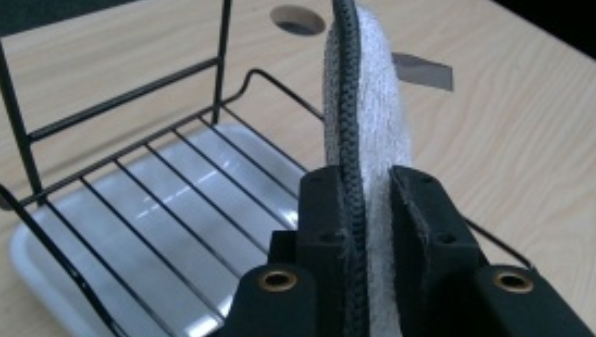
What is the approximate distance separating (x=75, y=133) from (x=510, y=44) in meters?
0.42

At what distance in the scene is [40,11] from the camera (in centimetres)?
155.9

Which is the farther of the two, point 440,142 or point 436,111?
point 436,111

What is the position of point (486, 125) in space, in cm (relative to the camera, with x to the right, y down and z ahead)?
(15.3, -3.5, 37.5)

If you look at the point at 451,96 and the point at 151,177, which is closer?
the point at 151,177

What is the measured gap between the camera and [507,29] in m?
0.51

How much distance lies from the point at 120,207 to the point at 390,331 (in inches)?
6.83

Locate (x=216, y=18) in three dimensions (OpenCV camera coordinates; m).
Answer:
(-0.067, -0.124, 0.396)

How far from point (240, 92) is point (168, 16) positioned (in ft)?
0.47

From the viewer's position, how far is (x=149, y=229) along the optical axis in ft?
0.76

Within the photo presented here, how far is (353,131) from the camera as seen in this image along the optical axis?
0.12 m

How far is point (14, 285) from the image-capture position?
0.705 ft

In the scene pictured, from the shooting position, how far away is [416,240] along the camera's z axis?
83mm

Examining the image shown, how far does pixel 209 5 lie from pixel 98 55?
11.4 centimetres

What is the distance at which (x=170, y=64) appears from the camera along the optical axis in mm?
342

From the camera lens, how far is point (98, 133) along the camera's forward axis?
28.5cm

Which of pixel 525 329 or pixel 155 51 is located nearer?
pixel 525 329

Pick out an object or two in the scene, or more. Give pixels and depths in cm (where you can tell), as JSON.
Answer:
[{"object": "white tray", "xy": [53, 266]}, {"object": "oven mitt", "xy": [375, 85], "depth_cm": 13.7}, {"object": "rack", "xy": [125, 207], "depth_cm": 23.1}]
